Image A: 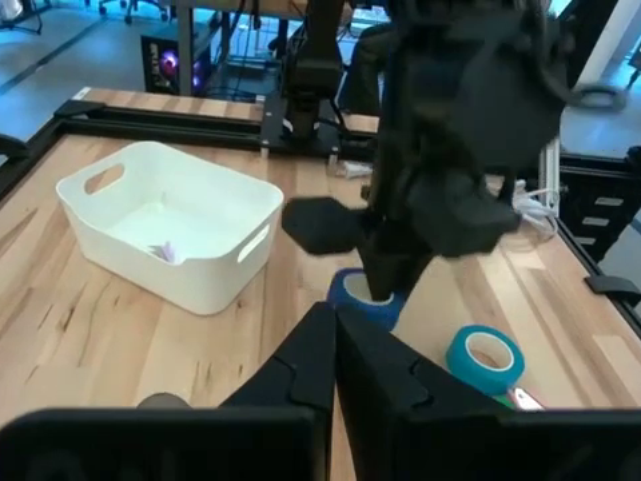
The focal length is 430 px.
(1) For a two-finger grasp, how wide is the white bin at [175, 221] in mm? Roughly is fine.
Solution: 221
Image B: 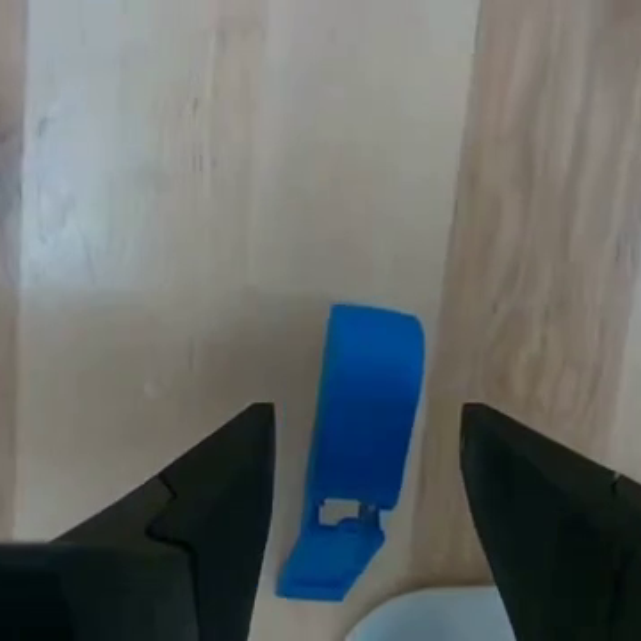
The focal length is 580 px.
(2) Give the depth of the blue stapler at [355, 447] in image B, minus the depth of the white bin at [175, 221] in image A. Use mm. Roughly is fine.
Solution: -405
